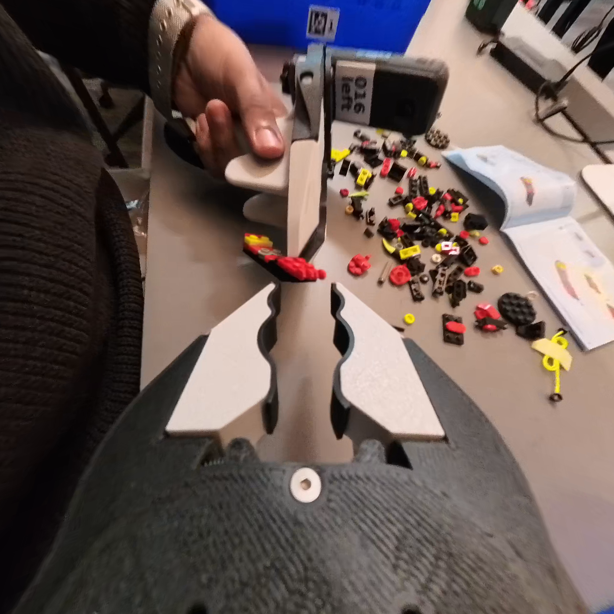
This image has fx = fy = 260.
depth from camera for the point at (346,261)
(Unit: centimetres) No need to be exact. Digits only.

23

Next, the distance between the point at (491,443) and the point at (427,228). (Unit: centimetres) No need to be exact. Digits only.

24

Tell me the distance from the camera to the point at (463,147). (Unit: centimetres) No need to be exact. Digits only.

33

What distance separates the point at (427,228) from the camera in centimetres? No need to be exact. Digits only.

25

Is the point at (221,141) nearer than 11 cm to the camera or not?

No

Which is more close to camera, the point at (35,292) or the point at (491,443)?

point at (491,443)

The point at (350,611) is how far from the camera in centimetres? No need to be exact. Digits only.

4

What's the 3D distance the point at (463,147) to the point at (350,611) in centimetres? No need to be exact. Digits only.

43

